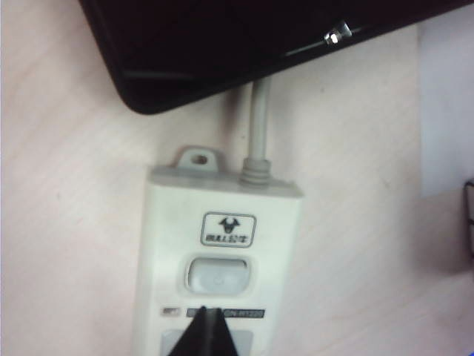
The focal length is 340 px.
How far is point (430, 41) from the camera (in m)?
0.14
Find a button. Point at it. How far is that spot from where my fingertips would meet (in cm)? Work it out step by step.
Where the fingertips would meet: at (210, 313), depth ≈ 9.5 cm
Button: at (218, 273), depth ≈ 12.1 cm
Forward = object depth - fingertip depth = 12.1 - 9.5 = 2.6 cm
Right of the fingertips ≈ 0.0 cm
Down from the fingertips ≈ -0.4 cm
Straight-line distance = √(forward² + right² + down²) = √(2.6² + 0.0² + (-0.4)²) = 2.6 cm
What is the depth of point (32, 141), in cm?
13.0
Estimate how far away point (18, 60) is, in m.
0.12
